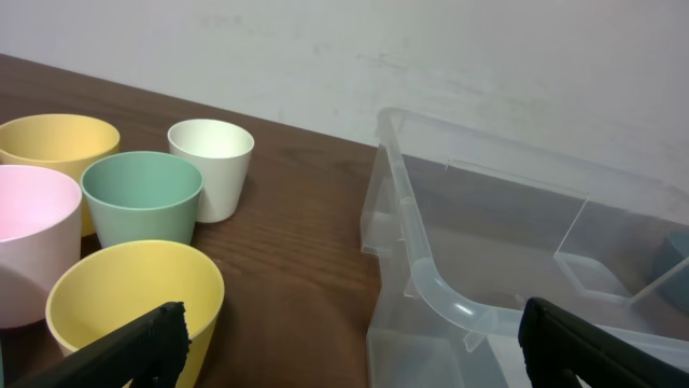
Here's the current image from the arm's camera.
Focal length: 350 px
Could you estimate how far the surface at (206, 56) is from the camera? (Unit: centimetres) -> 55.6 cm.
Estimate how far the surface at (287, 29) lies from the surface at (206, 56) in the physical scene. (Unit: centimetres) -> 14.1 cm.
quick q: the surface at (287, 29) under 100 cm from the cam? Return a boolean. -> True
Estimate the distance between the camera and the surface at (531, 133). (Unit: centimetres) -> 59.3 cm.
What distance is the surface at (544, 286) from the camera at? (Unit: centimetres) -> 39.3 cm.
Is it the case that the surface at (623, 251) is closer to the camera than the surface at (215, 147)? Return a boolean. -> False
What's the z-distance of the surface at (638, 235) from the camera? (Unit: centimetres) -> 40.8 cm.
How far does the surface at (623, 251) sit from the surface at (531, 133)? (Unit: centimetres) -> 24.4 cm.
